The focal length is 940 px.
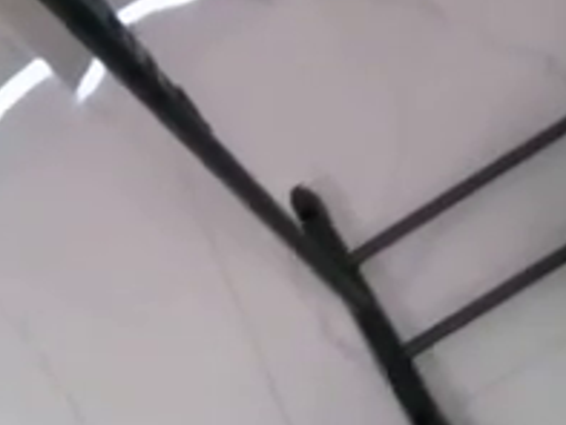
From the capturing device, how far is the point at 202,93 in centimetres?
143.7

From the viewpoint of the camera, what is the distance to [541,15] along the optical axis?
1.28m

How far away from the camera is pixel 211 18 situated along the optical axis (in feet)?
4.91

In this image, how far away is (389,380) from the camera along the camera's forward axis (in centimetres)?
112.3

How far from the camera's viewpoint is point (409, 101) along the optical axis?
51.22 inches

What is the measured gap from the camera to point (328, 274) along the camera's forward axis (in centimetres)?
105.9

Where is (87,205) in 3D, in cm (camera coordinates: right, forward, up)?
(-30.0, 143.3, 1.3)

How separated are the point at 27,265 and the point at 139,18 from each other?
0.45m

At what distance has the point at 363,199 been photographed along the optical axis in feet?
4.15

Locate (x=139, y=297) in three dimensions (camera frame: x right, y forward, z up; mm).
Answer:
(-204, 1336, -117)

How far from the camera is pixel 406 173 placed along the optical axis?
1258mm

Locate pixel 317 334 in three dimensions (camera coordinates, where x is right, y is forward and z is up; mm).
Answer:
(43, 1212, -152)

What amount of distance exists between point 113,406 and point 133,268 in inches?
7.68

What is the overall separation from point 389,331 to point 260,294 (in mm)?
199

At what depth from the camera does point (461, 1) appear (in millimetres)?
1336

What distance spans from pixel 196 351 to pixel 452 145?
437 millimetres
